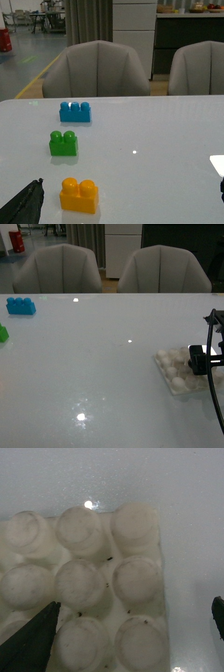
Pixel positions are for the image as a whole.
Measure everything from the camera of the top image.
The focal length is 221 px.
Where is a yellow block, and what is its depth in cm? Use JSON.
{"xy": [79, 196], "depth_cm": 38.1}
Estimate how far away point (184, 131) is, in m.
0.65
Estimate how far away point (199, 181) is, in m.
0.47
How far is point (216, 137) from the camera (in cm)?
61.9
